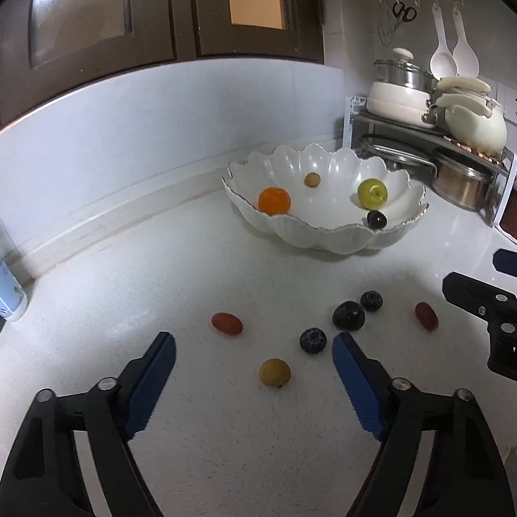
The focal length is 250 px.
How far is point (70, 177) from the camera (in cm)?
27.1
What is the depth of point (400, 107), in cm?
35.0
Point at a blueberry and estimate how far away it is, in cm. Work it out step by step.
Position in the image: (313, 341)
Edge pixels: (303, 350), (323, 331)
Size in pixels = √((323 - 303)² + (350 - 331)²) = 28 px
Real size ≈ 2.2 cm
Distance = focal length × real size / size in pixels = 250 × 2.2 / 28 = 19.6 cm
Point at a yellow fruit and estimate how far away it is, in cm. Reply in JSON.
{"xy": [275, 373], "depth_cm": 16.3}
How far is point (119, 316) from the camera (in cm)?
23.1
